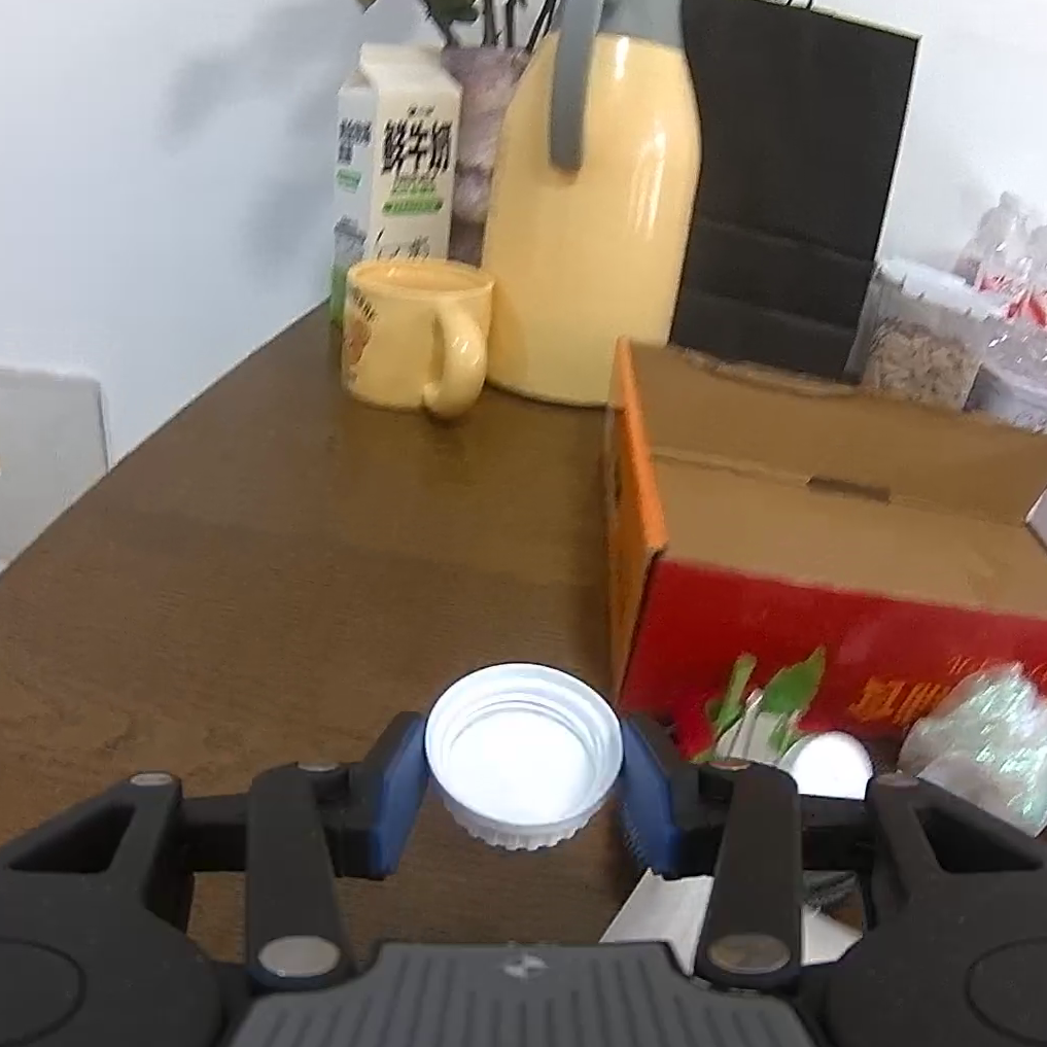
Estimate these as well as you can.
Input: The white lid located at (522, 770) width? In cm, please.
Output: About 3.4 centimeters.
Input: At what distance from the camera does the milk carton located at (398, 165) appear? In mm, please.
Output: About 517 millimeters.
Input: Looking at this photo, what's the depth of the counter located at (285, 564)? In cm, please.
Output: About 32.9 centimeters.
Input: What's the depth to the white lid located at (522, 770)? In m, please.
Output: About 0.128 meters.
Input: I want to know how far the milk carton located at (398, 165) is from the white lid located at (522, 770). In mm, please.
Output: About 512 millimeters.
